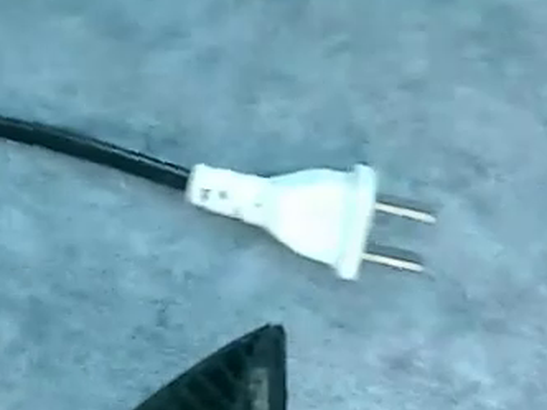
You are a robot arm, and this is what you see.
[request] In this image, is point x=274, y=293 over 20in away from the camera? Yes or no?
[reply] no
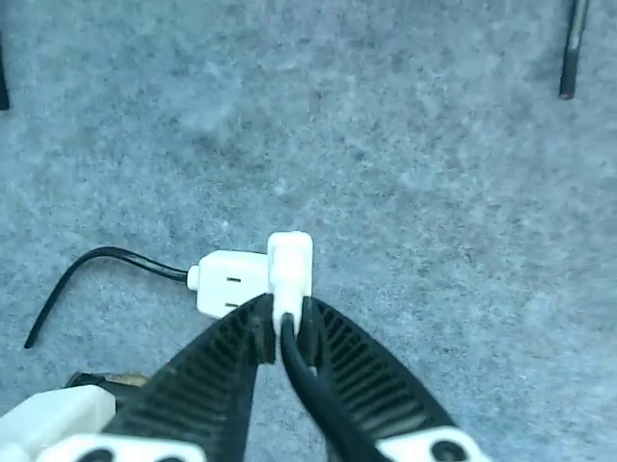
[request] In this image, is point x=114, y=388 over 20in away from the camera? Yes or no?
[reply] no
